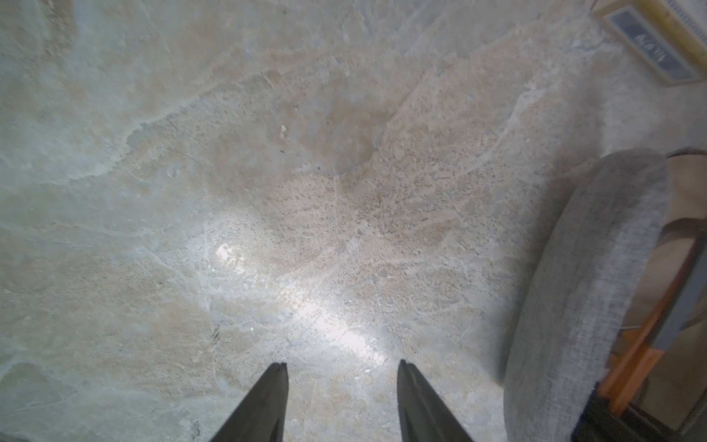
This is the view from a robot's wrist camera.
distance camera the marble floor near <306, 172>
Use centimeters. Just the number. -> 12.3
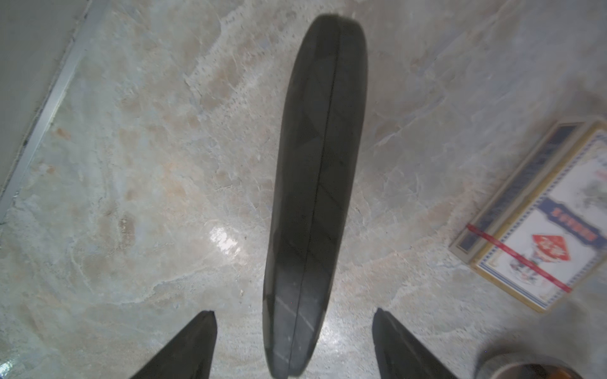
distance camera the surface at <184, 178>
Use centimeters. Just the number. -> 14.2
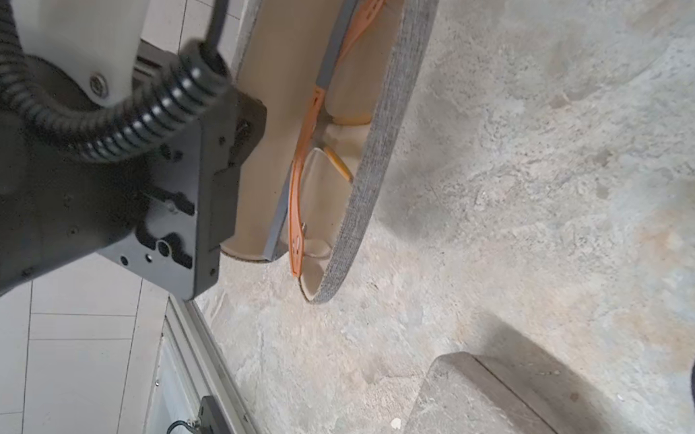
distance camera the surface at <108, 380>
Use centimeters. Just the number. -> 67.4
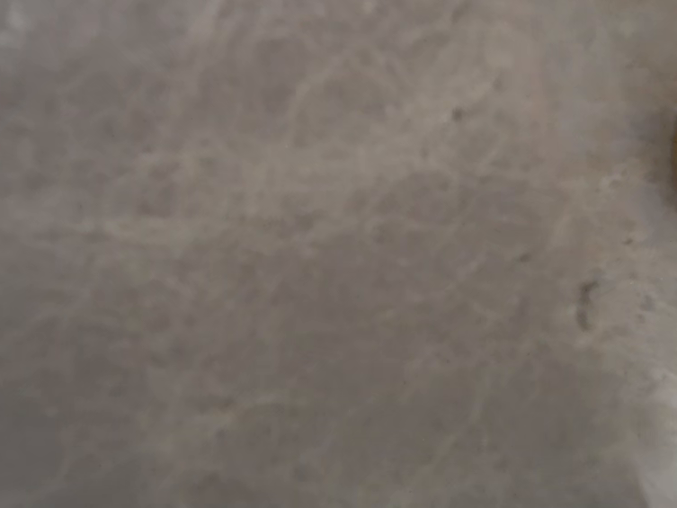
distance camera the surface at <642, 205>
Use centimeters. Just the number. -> 8.8
